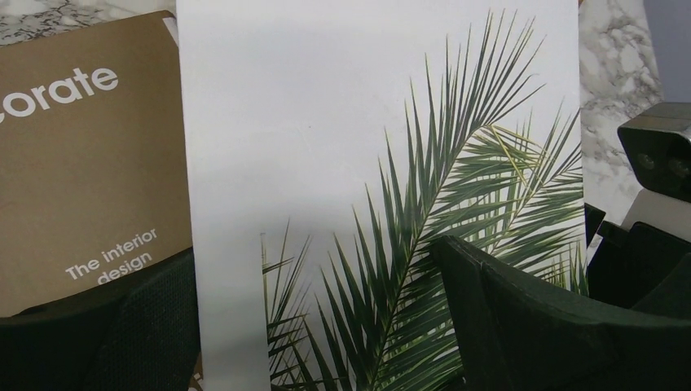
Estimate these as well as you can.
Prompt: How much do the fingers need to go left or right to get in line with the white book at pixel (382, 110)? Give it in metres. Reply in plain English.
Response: The off-center distance of the white book from the gripper centerline is 0.021m to the right.

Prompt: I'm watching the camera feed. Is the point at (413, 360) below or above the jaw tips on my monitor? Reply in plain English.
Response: In the frame, the point at (413, 360) is below the jaw tips.

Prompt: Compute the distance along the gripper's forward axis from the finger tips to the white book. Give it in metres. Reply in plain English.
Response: The along-axis distance from the fingertips to the white book works out to 0.035m.

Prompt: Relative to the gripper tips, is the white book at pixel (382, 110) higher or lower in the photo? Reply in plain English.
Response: In the photo, the white book at pixel (382, 110) appears higher than the gripper tips.

